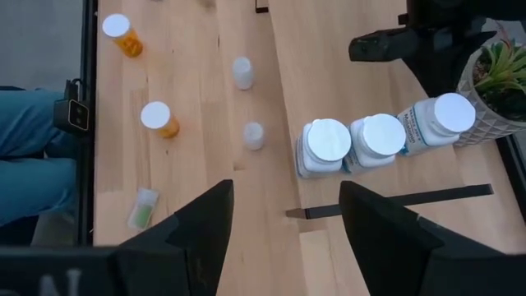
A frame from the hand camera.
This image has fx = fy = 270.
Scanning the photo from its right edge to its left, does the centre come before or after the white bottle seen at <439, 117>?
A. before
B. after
B
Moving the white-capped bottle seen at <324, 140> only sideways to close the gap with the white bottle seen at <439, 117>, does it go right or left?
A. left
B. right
B
